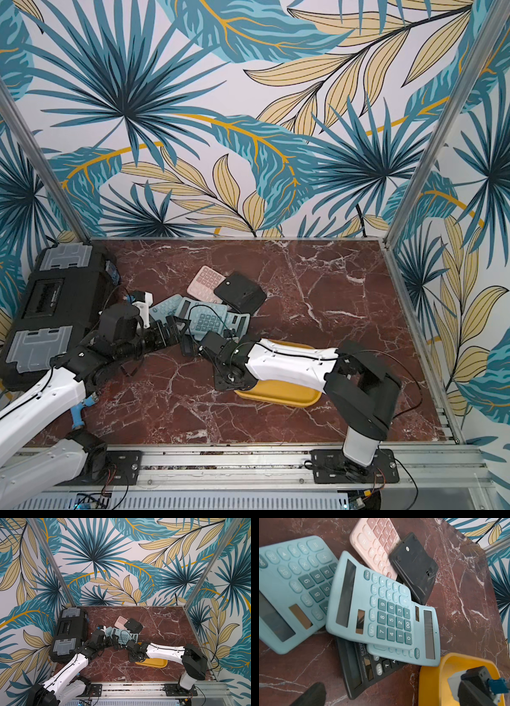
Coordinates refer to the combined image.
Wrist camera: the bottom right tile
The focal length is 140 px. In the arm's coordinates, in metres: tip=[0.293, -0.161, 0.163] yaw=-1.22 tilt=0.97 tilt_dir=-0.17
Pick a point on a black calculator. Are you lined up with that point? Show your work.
Black calculator: pixel (356, 672)
Going straight down, the gripper lands at: (341, 673)
Offset right in the picture ≈ 0.024 m
Offset up in the picture ≈ 0.001 m
Picture right, in the arm's axes = (cos(yaw), sin(yaw)) = (cos(-1.22), sin(-1.22)) = (0.344, -0.939)
Picture up, in the arm's axes = (-sin(yaw), cos(yaw)) = (0.939, 0.344)
Move = offset right × picture right + offset up × picture up = 0.024 × (0.344, -0.939) + 0.001 × (0.939, 0.344) = (0.009, -0.022) m
Goal = tip + move = (0.293, -0.161) + (0.009, -0.022) = (0.302, -0.183) m
Length of the move = √(0.009² + (-0.022)²) = 0.024 m
Lined up (within 0.02 m)? 0.024 ≥ 0.02, so no
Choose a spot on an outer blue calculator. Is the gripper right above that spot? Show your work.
Outer blue calculator: pixel (267, 587)
Going straight down, the gripper lands at: (341, 673)
Offset right in the picture ≈ -0.094 m
Offset up in the picture ≈ 0.093 m
Picture right, in the arm's axes = (cos(yaw), sin(yaw)) = (cos(-1.22), sin(-1.22)) = (0.344, -0.939)
Picture up, in the arm's axes = (-sin(yaw), cos(yaw)) = (0.939, 0.344)
Move = offset right × picture right + offset up × picture up = -0.094 × (0.344, -0.939) + 0.093 × (0.939, 0.344) = (0.055, 0.120) m
Goal = tip + move = (0.293, -0.161) + (0.055, 0.120) = (0.348, -0.041) m
Length of the move = √(0.055² + 0.120²) = 0.132 m
Lined up (within 0.02 m)? 0.132 ≥ 0.02, so no
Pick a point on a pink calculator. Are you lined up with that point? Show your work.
Pink calculator: pixel (375, 533)
Going straight down, the gripper lands at: (341, 673)
Offset right in the picture ≈ 0.031 m
Offset up in the picture ≈ 0.215 m
Picture right, in the arm's axes = (cos(yaw), sin(yaw)) = (cos(-1.22), sin(-1.22)) = (0.344, -0.939)
Picture up, in the arm's axes = (-sin(yaw), cos(yaw)) = (0.939, 0.344)
Move = offset right × picture right + offset up × picture up = 0.031 × (0.344, -0.939) + 0.215 × (0.939, 0.344) = (0.213, 0.045) m
Goal = tip + move = (0.293, -0.161) + (0.213, 0.045) = (0.506, -0.116) m
Length of the move = √(0.213² + 0.045²) = 0.218 m
Lined up (within 0.02 m)? 0.218 ≥ 0.02, so no
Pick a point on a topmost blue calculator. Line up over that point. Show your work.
Topmost blue calculator: pixel (375, 607)
Going straight down, the gripper lands at: (341, 673)
Offset right in the picture ≈ 0.039 m
Offset up in the picture ≈ 0.088 m
Picture right, in the arm's axes = (cos(yaw), sin(yaw)) = (cos(-1.22), sin(-1.22)) = (0.344, -0.939)
Picture up, in the arm's axes = (-sin(yaw), cos(yaw)) = (0.939, 0.344)
Move = offset right × picture right + offset up × picture up = 0.039 × (0.344, -0.939) + 0.088 × (0.939, 0.344) = (0.096, -0.006) m
Goal = tip + move = (0.293, -0.161) + (0.096, -0.006) = (0.389, -0.167) m
Length of the move = √(0.096² + (-0.006)²) = 0.096 m
Lined up before moving (within 0.02 m)? 0.096 ≥ 0.02, so no
